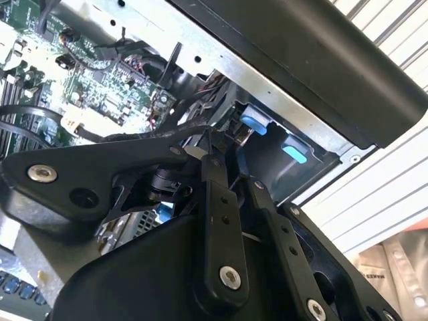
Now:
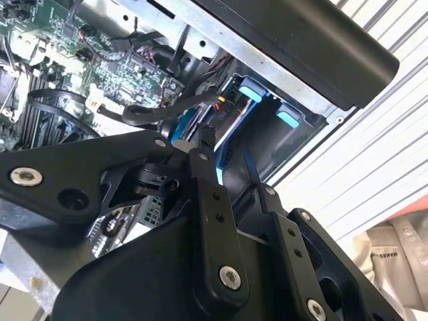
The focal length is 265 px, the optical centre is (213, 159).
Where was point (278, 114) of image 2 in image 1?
[284, 148]
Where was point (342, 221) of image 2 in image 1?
[338, 241]
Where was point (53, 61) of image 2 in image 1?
[31, 67]
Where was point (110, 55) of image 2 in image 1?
[95, 62]
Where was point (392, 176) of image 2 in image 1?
[391, 199]
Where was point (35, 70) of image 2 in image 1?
[9, 76]
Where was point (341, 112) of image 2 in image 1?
[358, 151]
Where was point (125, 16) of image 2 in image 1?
[112, 21]
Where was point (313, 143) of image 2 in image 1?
[323, 182]
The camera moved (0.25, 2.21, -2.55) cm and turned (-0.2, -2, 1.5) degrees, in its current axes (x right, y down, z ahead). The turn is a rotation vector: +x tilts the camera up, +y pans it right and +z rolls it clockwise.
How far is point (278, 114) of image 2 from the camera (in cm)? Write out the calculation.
Same point in image 1: (284, 148)
Lens distortion: small
Without the rotation = (284, 148) rotated by (0.2, 2, -1.5) degrees = (294, 145)
Parallax in y = 145 - 114 = 31 px
Pixels from centre = 145 - 159 = -14 px
Depth = (focal length * move down - pixels from centre * move ahead) / parallax = (265 * 2.21 - (-14) * (-2.55)) / 31 = (585.65 - 35.7) / 31 = 549.95 / 31 = 17.7 cm
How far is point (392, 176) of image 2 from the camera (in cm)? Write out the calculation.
Same point in image 1: (391, 199)
Lens distortion: small
Without the rotation = (391, 199) rotated by (0.2, 2, -1.5) degrees = (406, 194)
Parallax in y = 194 - 176 = 18 px
Pixels from centre = 194 - 159 = 35 px
Depth = (focal length * move down - pixels from centre * move ahead) / parallax = (265 * 2.21 - 35 * (-2.55)) / 18 = (585.65 - (-89.25)) / 18 = 674.9 / 18 = 37.5 cm
